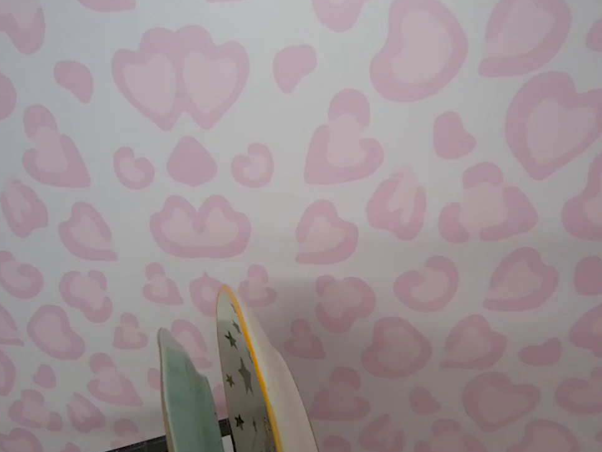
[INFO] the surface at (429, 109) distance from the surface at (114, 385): 17.7 inches
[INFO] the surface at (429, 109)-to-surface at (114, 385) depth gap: 5.5 inches
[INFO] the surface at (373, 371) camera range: 17.5 inches
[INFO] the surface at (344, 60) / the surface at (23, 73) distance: 11.3 inches
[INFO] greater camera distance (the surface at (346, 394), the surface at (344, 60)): the surface at (346, 394)
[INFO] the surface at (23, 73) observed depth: 14.5 inches
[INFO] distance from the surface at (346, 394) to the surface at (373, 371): 1.6 inches
